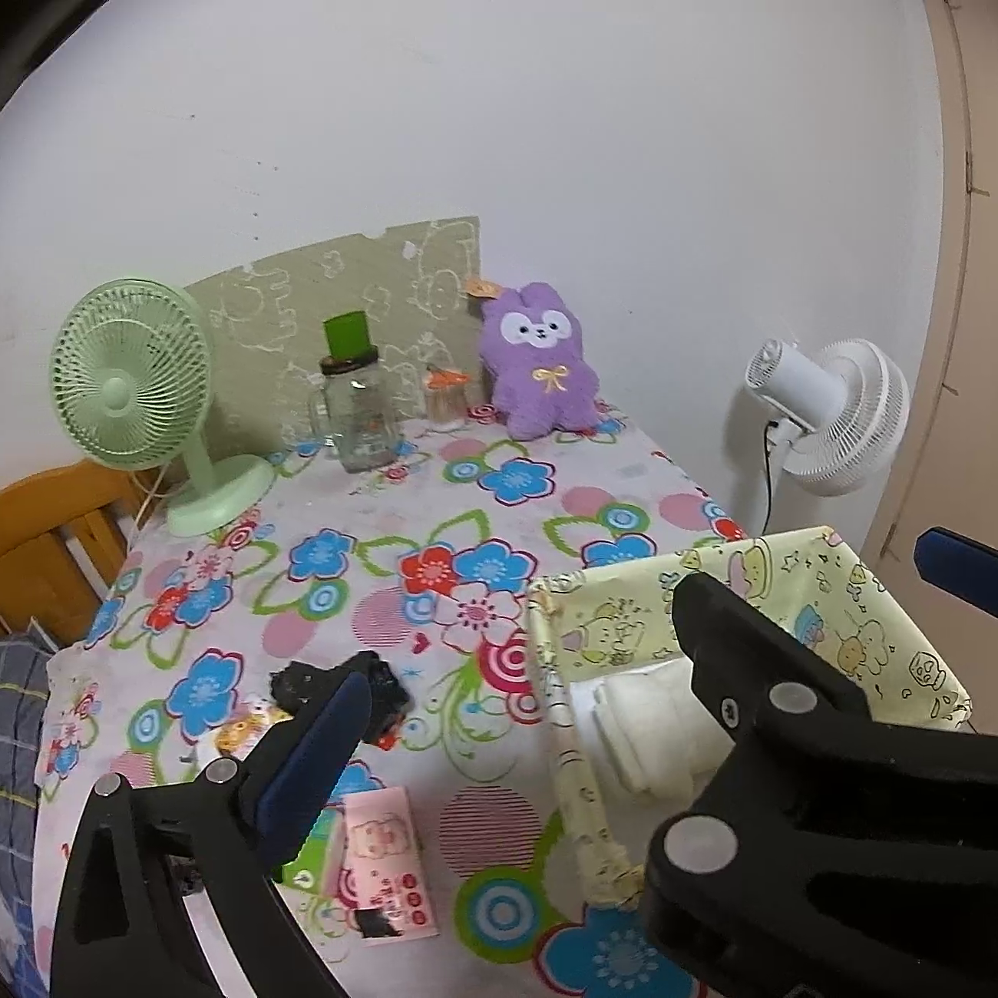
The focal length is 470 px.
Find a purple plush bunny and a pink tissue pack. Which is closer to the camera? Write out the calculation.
Purple plush bunny: at (539, 361), depth ≈ 55.0 cm
Pink tissue pack: at (389, 868), depth ≈ 19.4 cm
Compare the depths: 19.4 < 55.0
Closer: pink tissue pack
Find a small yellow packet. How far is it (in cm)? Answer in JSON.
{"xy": [243, 730], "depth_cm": 22.5}
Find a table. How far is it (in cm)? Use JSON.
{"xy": [420, 523], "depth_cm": 44.8}
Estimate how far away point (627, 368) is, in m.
0.730
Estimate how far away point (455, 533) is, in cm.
43.4
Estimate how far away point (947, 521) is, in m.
0.894
